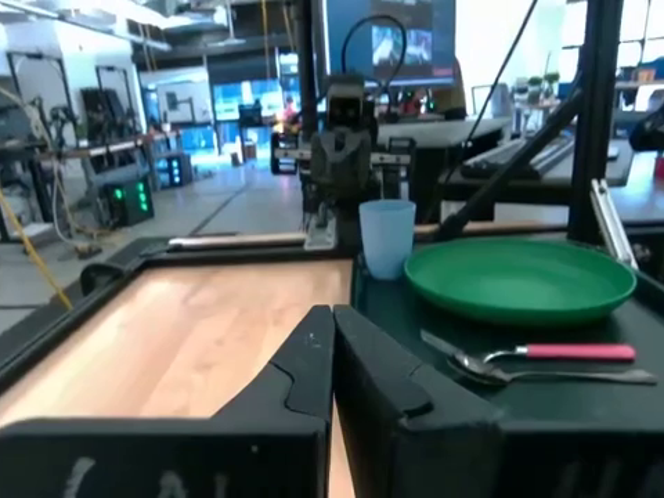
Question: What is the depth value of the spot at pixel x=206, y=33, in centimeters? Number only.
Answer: 536.9

